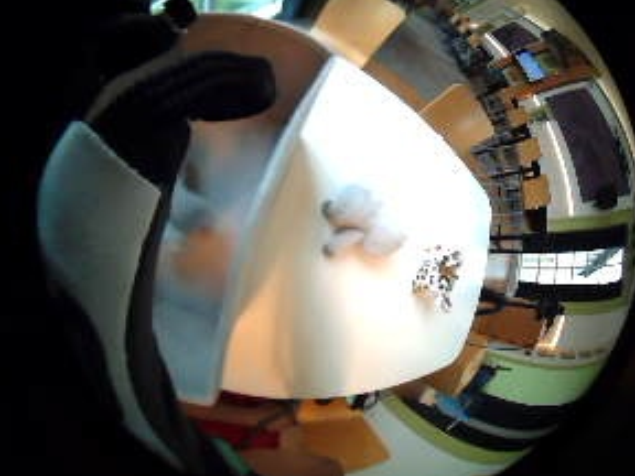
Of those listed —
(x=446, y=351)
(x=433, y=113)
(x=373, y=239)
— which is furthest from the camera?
(x=433, y=113)

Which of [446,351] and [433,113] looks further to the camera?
[433,113]

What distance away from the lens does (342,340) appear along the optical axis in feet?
0.97

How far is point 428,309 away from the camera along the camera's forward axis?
1.200ft

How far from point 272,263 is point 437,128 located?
1010 mm

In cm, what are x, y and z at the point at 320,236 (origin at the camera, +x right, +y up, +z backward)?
(0.6, 0.2, -28.9)

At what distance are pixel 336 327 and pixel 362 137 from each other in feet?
1.29

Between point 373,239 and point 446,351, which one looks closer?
point 373,239

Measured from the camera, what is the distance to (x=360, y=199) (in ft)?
0.80

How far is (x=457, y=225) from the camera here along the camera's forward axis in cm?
41.3

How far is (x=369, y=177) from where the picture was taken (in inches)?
12.45

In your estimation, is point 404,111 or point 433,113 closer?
point 404,111

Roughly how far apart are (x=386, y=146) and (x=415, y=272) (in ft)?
1.00

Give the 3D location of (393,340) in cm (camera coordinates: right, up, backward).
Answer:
(17.5, -24.6, -33.0)

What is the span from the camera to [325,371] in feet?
0.92

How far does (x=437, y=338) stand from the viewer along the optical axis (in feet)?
1.25

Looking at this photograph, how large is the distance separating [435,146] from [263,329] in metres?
0.65

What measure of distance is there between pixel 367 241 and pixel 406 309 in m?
0.22

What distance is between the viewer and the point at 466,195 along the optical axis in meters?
0.44

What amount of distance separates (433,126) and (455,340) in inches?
39.66

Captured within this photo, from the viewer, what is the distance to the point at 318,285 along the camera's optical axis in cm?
28.5

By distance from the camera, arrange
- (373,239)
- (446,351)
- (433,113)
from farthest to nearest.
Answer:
(433,113)
(446,351)
(373,239)

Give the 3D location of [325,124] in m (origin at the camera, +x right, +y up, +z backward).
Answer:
(0.011, 0.228, -0.292)
